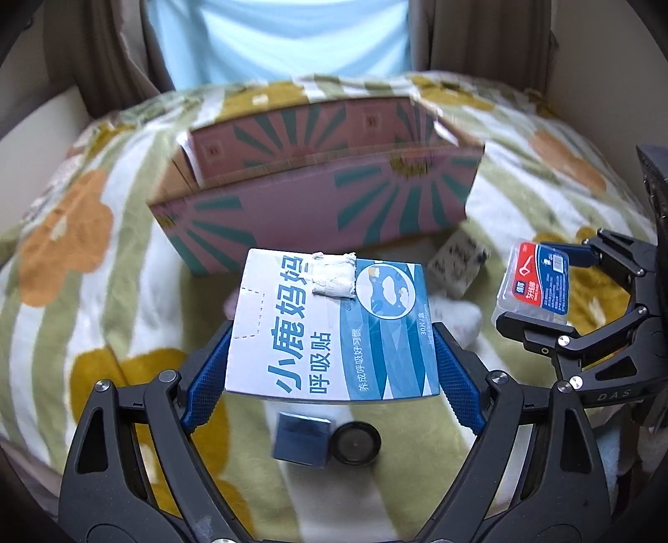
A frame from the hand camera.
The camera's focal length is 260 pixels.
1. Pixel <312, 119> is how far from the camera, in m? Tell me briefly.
Judging by eye, pixel <312, 119> is 0.308 m from the camera.
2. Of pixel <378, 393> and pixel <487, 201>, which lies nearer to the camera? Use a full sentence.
Of pixel <487, 201> and pixel <378, 393>, the one nearer the lens is pixel <378, 393>.
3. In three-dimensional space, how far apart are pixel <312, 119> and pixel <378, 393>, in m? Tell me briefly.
The 3D distance between pixel <312, 119> and pixel <378, 393> comes to 0.325 m.
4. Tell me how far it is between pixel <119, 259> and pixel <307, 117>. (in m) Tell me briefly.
The Euclidean distance from pixel <119, 259> to pixel <307, 117> measures 0.327 m.
